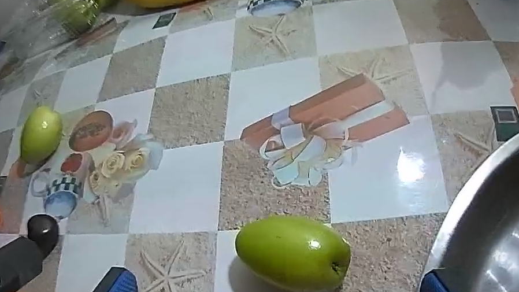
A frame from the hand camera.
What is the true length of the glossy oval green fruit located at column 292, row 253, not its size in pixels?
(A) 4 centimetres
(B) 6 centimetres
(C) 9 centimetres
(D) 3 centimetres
B
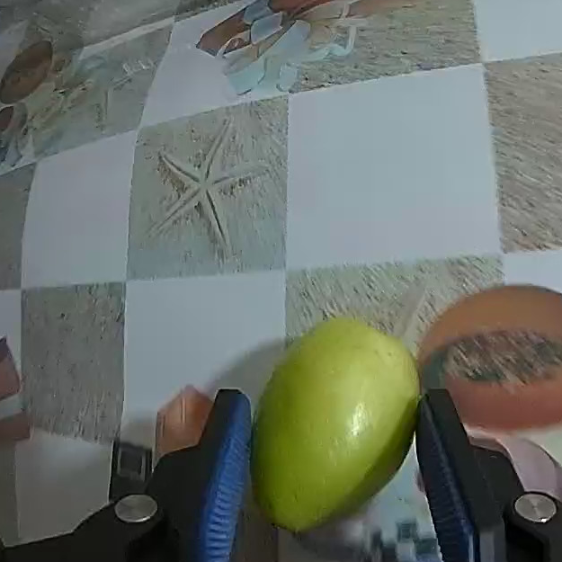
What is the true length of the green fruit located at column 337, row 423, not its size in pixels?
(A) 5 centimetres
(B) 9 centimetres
A
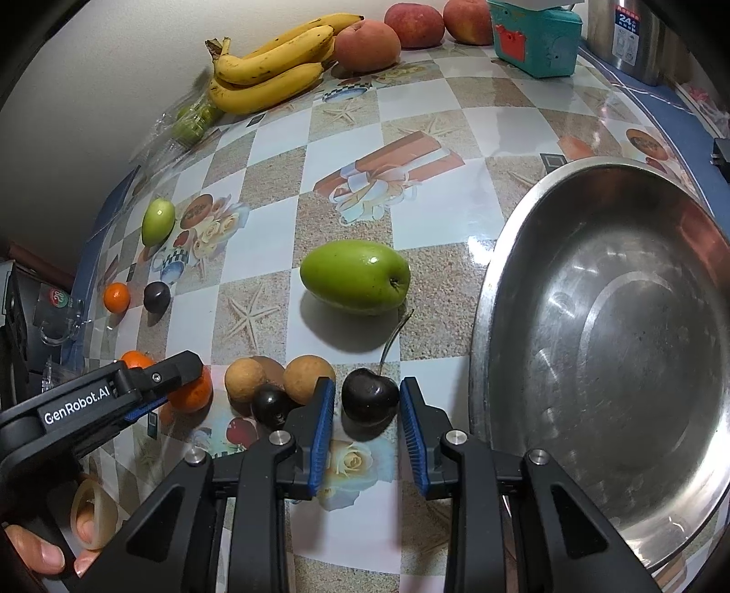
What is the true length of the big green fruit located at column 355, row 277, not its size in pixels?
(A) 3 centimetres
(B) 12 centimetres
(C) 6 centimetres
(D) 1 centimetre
C
